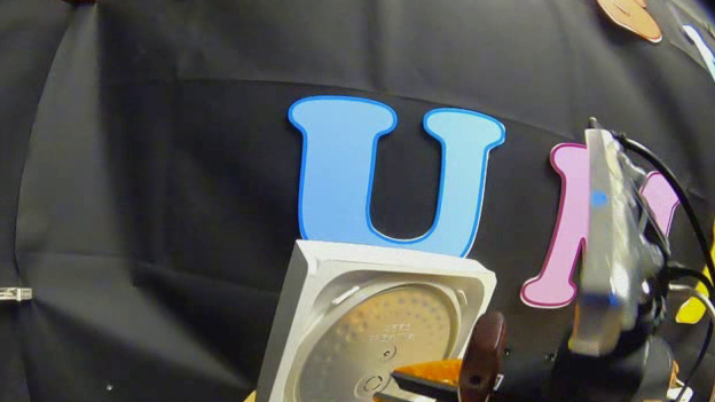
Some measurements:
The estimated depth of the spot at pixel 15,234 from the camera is 16.4 in.
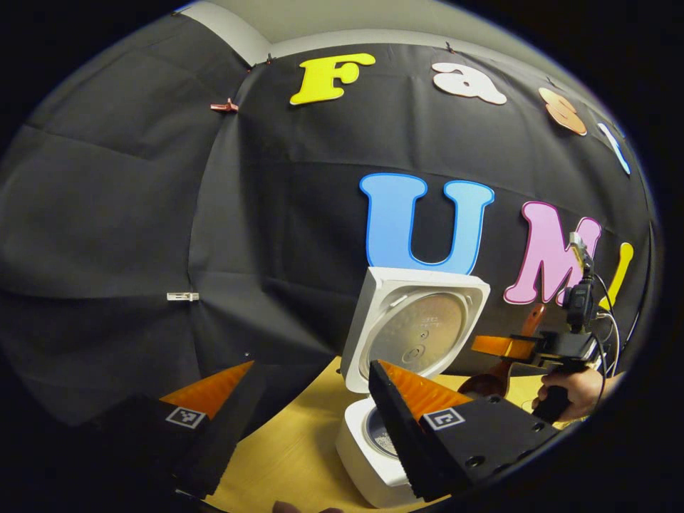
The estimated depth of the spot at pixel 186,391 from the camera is 3.1 in.
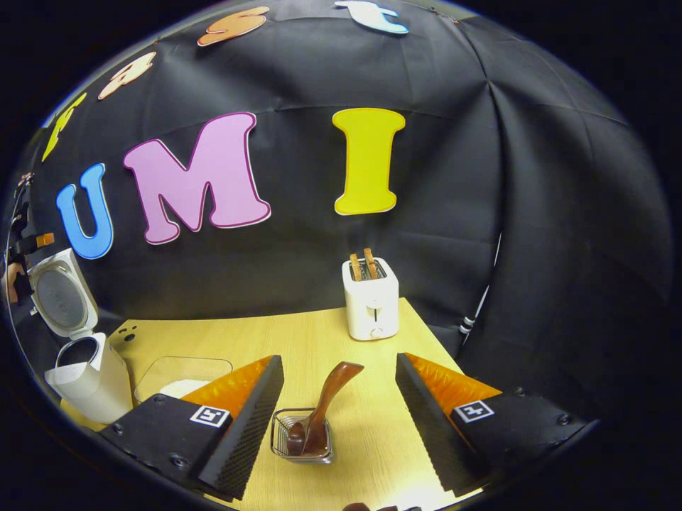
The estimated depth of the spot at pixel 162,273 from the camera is 20.1 in.
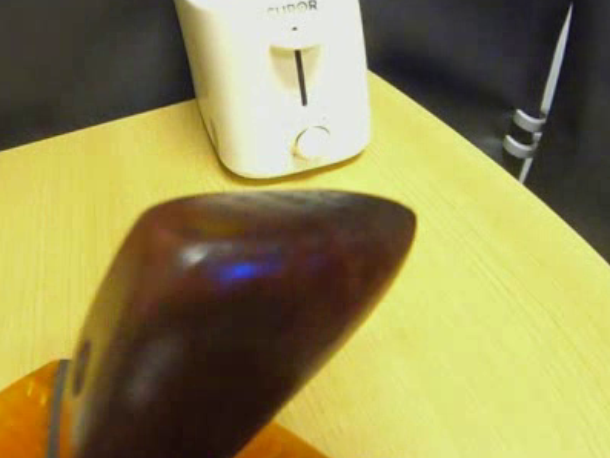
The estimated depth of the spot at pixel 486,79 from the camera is 22.7 in.
